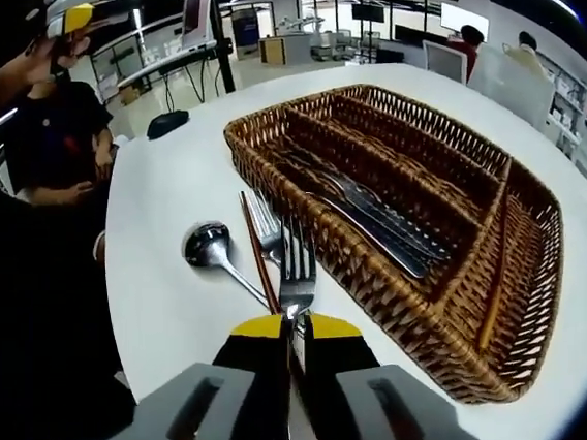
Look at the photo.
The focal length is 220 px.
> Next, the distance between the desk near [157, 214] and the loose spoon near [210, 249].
0.103m.
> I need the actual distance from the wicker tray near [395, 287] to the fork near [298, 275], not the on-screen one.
0.070m.
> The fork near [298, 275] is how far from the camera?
0.147m.
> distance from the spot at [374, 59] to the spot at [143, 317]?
5.258m.
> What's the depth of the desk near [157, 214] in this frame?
0.211m.
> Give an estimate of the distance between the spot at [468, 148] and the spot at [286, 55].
5.065m.
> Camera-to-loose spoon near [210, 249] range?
0.164m.
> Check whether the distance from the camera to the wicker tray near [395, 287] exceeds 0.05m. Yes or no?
Yes.
